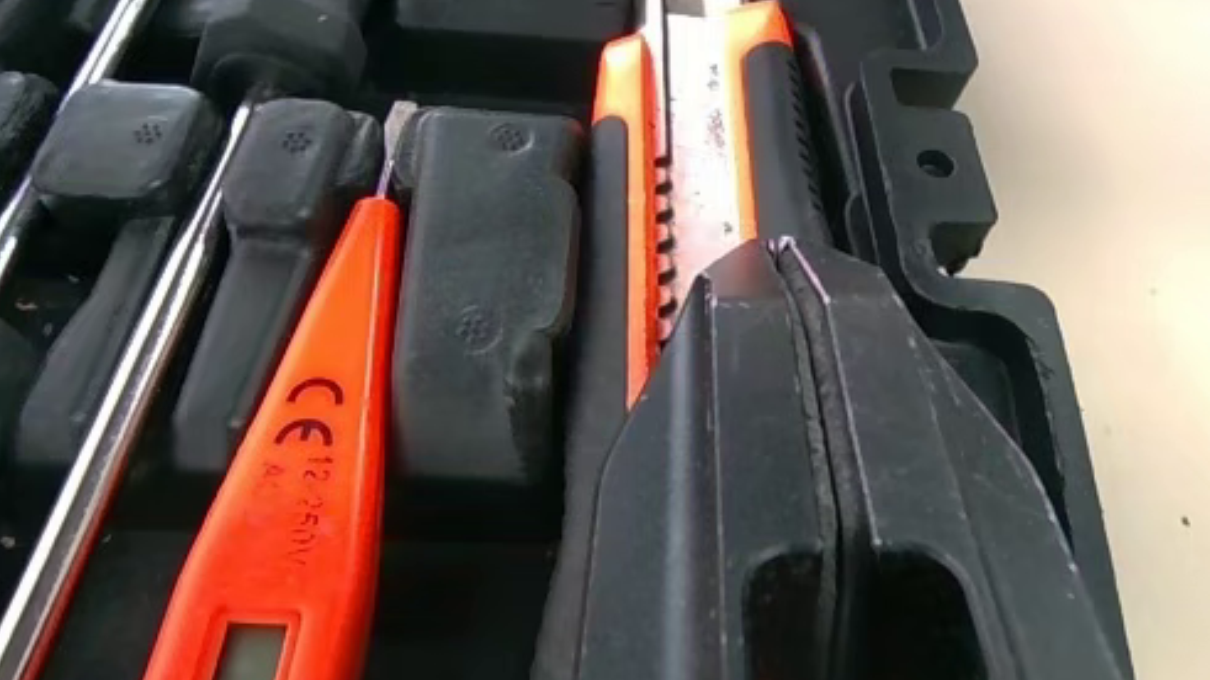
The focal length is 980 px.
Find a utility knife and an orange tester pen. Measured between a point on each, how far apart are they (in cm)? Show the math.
Utility knife: at (703, 124), depth ≈ 13.6 cm
Orange tester pen: at (282, 538), depth ≈ 9.1 cm
Offset across the image ≈ 5.9 cm
Depth offset = 13.6 - 9.1 = 4.5 cm
Straight-line distance = sqrt(offset across the image^2 + depth offset^2) = sqrt(5.9^2 + 4.5^2) = 7.4 cm
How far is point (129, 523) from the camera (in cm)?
10.0
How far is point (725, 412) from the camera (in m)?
0.064
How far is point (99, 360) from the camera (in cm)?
10.5
